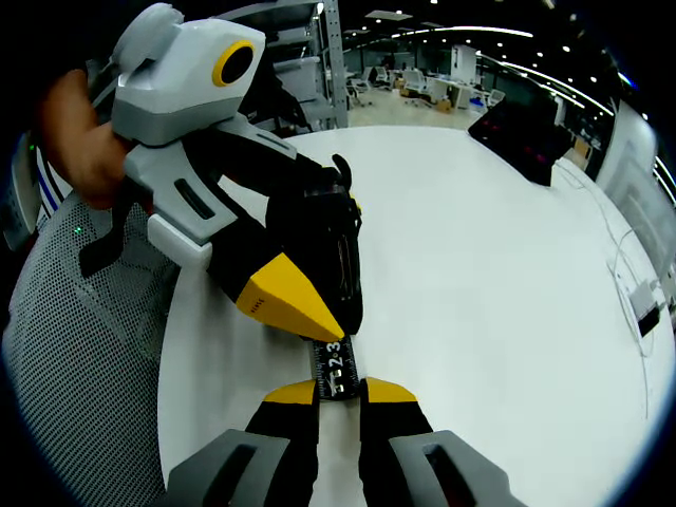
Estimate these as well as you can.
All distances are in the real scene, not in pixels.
need distance pixel x=188, y=168 to pixel x=326, y=418
Round it.
16cm

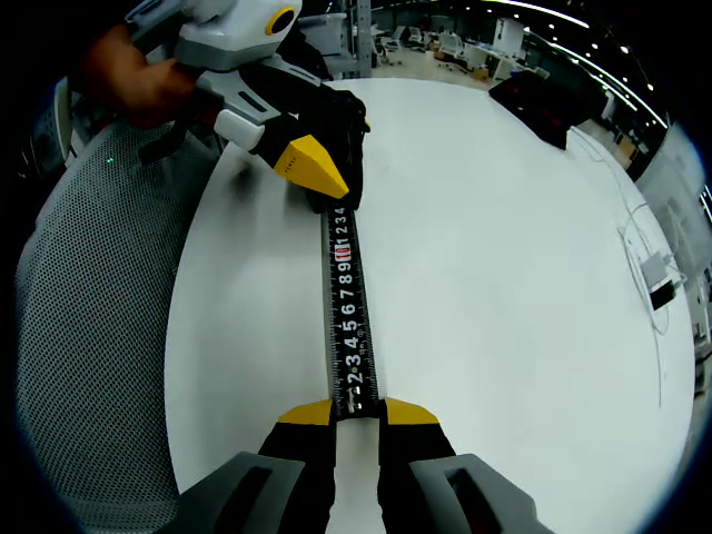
need distance pixel x=310, y=210 to pixel x=471, y=187
Round it.
15cm

